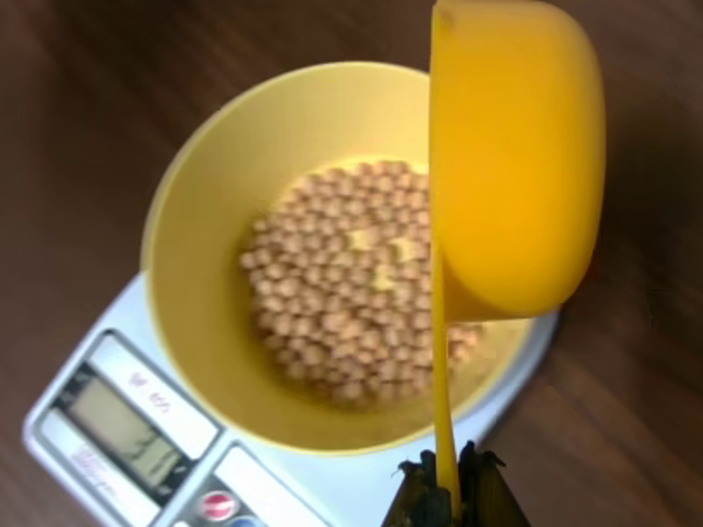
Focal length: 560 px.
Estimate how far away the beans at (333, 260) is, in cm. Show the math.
True size ≈ 8.5 cm
Edge pixels: (331, 165), (337, 401)
Size in the image = √((337 − 331)² + (401 − 165)²) = 236 px
Depth = focal length × true size ÷ size in the image = 560 × 8.5 ÷ 236 = 20.2 cm
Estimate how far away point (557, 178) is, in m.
0.10
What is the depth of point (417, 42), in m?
0.27
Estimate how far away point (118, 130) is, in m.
0.27
